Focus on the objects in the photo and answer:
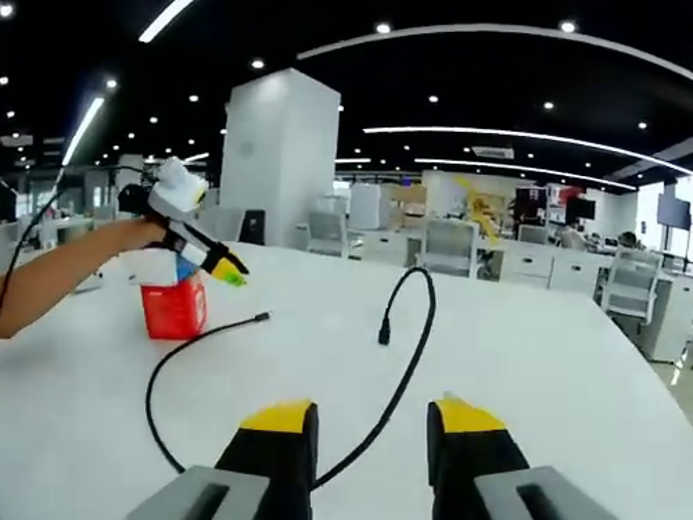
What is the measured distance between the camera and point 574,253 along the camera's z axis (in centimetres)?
196.7

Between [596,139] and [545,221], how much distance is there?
6.440 ft

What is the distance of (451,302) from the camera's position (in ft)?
2.08

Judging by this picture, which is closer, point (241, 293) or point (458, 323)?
point (458, 323)

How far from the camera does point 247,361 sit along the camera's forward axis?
1.154ft

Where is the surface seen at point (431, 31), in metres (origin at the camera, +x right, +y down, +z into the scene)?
(0.746, -2.138, 2.029)

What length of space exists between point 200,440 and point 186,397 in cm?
7.0

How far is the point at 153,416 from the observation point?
0.704 ft

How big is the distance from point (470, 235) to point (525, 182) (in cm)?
396.5

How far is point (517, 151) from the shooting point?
4.72m

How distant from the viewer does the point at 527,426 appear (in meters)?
0.22

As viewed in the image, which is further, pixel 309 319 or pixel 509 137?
pixel 509 137

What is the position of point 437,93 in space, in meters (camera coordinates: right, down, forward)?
(1.234, -2.341, 3.490)

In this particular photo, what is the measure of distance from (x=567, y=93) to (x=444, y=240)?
2.80 metres

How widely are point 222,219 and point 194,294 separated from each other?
58.77 inches

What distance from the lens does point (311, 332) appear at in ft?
1.50

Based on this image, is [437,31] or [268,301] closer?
[268,301]

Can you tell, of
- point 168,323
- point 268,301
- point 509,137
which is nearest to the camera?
point 168,323

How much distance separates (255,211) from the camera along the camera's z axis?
8.819ft

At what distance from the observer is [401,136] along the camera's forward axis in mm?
4862

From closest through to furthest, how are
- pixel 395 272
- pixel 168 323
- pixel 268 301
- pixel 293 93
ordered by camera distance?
pixel 168 323, pixel 268 301, pixel 395 272, pixel 293 93

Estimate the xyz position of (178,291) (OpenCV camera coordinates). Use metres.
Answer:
(-0.244, 0.046, 0.372)

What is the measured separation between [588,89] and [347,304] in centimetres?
384.6
